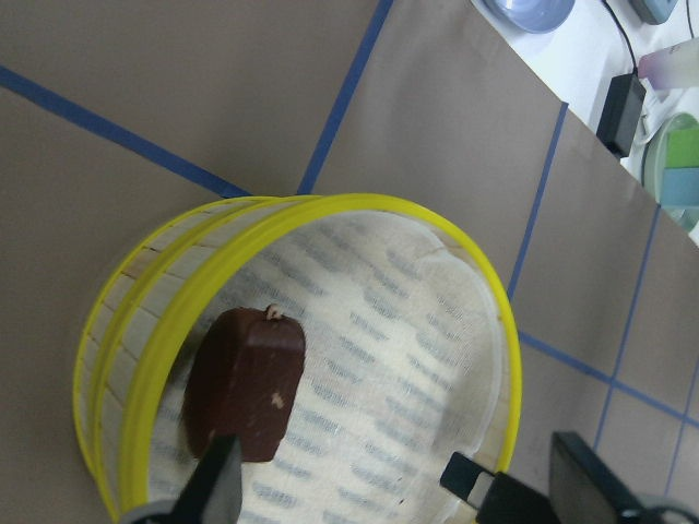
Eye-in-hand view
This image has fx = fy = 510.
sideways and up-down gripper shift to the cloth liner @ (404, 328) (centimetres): right by 1.7, up by 0.7
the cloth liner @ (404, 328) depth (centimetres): 29.0
